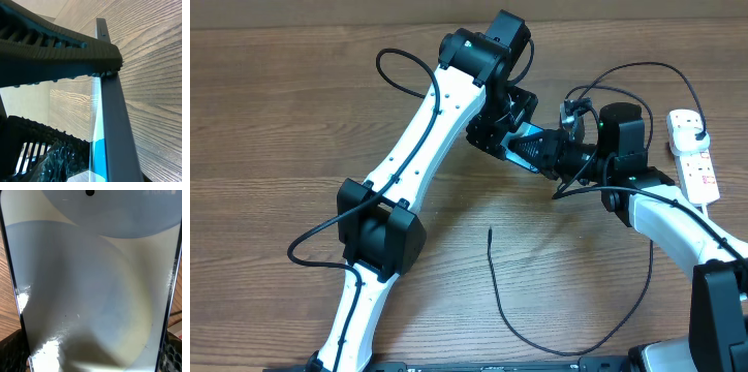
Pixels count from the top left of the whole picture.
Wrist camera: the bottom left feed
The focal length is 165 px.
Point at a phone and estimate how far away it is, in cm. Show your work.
Pixel: (92, 281)
Opposite edges: (12, 281), (175, 281)
Apparent size = 175 - 12 = 163 px
Actual size ≈ 7.3 cm
Distance = focal length * actual size / apparent size = 165 * 7.3 / 163 = 7.4 cm
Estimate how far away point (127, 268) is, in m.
0.070
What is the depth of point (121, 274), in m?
0.071
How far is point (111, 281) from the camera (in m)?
0.072
